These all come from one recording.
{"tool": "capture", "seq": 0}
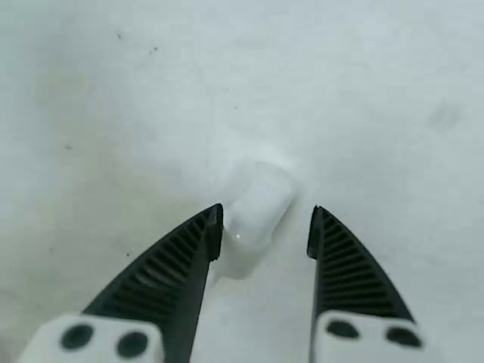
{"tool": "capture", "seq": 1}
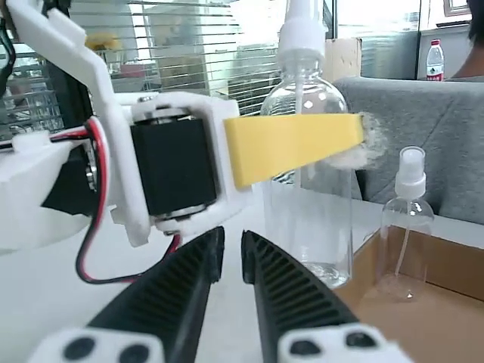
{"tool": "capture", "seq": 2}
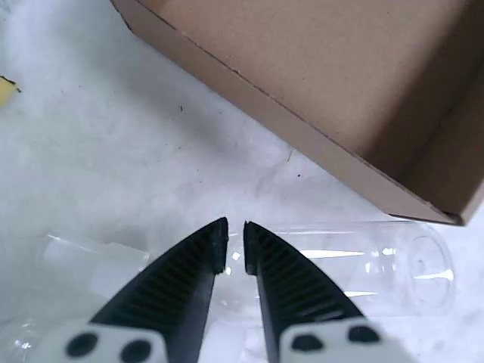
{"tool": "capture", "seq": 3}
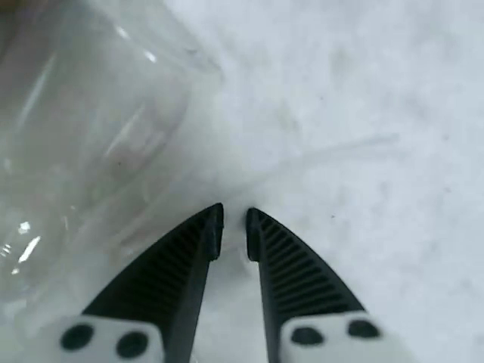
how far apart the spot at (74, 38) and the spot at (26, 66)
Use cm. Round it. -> 2
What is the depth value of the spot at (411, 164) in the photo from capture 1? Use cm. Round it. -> 27
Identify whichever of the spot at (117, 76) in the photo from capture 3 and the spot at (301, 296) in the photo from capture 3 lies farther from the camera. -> spot at (117, 76) in the photo from capture 3
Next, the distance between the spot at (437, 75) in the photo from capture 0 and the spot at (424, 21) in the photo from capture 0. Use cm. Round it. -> 2
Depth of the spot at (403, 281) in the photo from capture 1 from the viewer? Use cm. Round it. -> 31
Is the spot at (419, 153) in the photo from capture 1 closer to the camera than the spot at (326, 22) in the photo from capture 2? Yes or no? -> no
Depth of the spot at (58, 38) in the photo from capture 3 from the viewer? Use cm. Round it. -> 12
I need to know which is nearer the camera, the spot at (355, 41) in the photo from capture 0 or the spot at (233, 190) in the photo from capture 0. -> spot at (355, 41) in the photo from capture 0
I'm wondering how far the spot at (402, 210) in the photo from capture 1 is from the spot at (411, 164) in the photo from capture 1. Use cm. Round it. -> 4
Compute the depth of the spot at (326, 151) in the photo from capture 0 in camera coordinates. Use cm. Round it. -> 14
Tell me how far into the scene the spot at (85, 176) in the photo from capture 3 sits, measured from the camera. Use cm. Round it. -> 14
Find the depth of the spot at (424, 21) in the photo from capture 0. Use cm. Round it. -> 11
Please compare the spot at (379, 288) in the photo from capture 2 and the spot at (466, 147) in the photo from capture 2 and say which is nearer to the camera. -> spot at (466, 147) in the photo from capture 2
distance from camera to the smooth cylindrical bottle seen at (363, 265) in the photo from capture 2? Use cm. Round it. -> 19
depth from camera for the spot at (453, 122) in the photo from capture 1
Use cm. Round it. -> 41
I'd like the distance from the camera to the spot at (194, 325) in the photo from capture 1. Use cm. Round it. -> 10
